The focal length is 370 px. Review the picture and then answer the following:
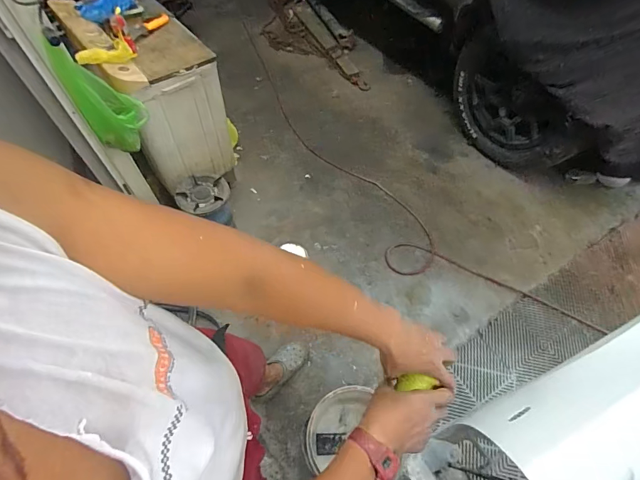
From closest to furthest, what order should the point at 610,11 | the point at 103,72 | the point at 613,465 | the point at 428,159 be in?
the point at 613,465
the point at 103,72
the point at 610,11
the point at 428,159

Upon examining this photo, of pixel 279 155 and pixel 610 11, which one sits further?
pixel 279 155

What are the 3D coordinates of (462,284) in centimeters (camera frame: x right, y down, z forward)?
(68.1, 21.0, 177.6)

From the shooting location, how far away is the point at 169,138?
1456mm

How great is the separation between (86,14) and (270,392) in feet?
5.271

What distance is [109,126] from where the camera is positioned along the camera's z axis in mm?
1214

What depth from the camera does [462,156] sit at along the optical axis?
2214 mm

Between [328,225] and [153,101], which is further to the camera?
[328,225]

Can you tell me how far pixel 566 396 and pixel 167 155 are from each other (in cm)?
147.3

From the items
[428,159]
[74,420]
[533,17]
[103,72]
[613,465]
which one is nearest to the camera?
[74,420]

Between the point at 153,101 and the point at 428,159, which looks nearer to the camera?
the point at 153,101

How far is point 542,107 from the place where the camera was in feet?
5.898

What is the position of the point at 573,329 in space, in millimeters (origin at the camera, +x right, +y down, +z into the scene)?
(1087, 385, 1596)

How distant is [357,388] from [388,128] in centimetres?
169.4

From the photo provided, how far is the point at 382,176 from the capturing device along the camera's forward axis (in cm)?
208.6

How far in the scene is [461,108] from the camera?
2234 millimetres

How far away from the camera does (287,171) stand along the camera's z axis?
208.7 centimetres

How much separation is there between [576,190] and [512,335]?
102.2 centimetres

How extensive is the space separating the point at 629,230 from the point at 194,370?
7.596ft

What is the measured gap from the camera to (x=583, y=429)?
0.623 m

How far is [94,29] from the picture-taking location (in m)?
1.396

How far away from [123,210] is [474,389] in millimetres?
1577

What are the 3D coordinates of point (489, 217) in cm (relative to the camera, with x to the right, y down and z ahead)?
(90.5, -12.3, 199.3)
